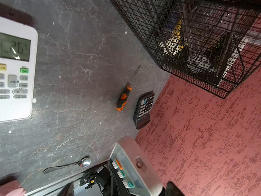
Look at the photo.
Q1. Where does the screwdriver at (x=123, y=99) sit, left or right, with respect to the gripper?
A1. right

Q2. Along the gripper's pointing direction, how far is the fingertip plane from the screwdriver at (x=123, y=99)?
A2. 13.3 inches

